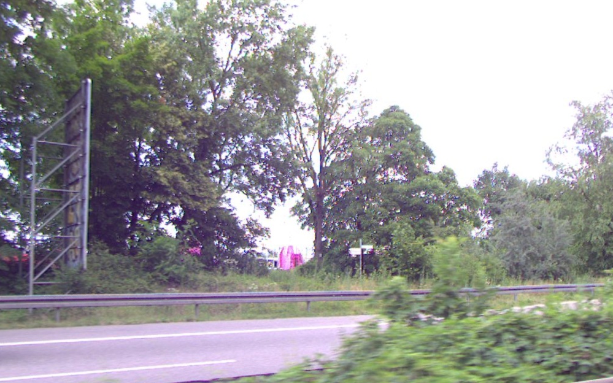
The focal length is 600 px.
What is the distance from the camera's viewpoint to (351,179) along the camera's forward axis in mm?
44676

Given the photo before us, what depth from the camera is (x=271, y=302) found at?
20255 millimetres

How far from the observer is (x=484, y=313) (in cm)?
478

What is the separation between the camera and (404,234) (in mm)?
26457

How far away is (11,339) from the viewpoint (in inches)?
373

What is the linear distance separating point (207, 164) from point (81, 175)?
10.0m

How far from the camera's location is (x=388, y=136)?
46356mm

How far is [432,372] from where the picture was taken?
11.8 ft

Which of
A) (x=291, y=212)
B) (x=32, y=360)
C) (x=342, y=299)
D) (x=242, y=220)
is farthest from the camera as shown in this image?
(x=291, y=212)

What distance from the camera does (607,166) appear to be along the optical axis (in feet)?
127

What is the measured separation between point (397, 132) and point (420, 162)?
287 cm

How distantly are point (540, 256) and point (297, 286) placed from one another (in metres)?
19.3

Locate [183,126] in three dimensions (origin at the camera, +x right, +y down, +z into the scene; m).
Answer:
(-5.13, -2.59, 25.10)

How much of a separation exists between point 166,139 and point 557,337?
84.1 ft

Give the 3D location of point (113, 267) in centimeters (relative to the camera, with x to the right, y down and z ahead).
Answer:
(-646, 242, 1967)

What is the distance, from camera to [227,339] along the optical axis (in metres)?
12.4

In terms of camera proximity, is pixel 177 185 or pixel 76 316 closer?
pixel 76 316

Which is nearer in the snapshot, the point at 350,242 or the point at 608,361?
the point at 608,361

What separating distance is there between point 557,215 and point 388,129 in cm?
1459

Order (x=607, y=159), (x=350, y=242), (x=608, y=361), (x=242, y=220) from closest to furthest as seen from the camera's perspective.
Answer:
(x=608, y=361)
(x=242, y=220)
(x=607, y=159)
(x=350, y=242)

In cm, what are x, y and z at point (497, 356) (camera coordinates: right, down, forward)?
(132, 110, 424)

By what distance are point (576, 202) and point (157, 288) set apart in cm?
2881

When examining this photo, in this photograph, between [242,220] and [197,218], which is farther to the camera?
[242,220]
